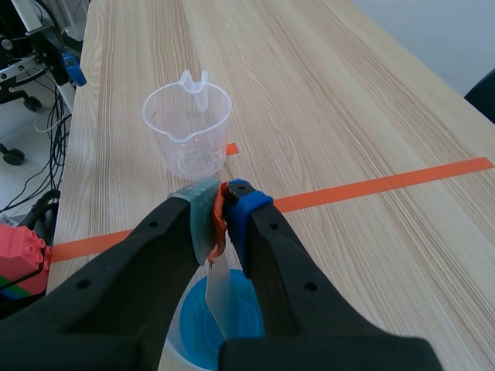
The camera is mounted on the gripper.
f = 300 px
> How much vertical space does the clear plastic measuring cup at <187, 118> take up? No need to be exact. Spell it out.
eighty-seven millimetres
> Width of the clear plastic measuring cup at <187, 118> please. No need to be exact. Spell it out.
eighty-six millimetres
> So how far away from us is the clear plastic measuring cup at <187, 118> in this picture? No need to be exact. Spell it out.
three hundred seventy-four millimetres
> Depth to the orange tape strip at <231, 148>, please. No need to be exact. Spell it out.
four hundred three millimetres
